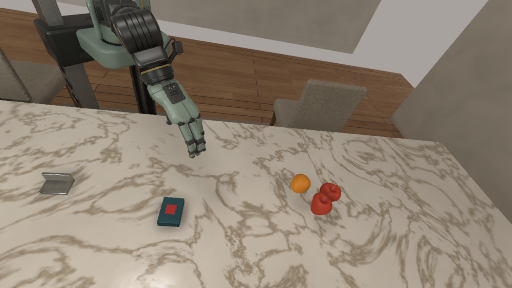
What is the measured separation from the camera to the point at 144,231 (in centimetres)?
62.0

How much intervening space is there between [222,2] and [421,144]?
11.558 ft

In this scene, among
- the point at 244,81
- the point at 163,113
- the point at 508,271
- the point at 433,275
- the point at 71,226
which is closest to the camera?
the point at 71,226

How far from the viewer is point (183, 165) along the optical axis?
79.0 cm

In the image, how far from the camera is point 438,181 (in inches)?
39.59

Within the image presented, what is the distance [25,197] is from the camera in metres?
0.617

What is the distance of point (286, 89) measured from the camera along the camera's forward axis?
300.2cm

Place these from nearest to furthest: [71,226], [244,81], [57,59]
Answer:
[71,226] < [57,59] < [244,81]

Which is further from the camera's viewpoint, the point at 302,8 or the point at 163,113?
the point at 302,8

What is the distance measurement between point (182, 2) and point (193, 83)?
1.730 metres

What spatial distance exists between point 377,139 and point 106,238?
1.164 m

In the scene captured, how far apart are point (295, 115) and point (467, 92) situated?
1896 mm

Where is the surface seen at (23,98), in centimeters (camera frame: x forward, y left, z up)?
(129.8, 134.0, 26.2)

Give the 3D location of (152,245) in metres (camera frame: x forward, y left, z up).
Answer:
(0.601, 0.276, -0.271)

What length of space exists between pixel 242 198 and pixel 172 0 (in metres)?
3.811

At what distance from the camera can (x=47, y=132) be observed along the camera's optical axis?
0.768 meters

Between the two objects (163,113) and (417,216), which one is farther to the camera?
(163,113)

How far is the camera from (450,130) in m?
2.265

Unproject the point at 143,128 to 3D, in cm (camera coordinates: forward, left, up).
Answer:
(86.6, 43.3, 6.0)

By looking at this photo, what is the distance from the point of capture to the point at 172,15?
11.832ft

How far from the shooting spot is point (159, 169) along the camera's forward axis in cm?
76.0

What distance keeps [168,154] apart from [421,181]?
41.69 inches

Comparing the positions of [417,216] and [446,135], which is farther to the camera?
[446,135]
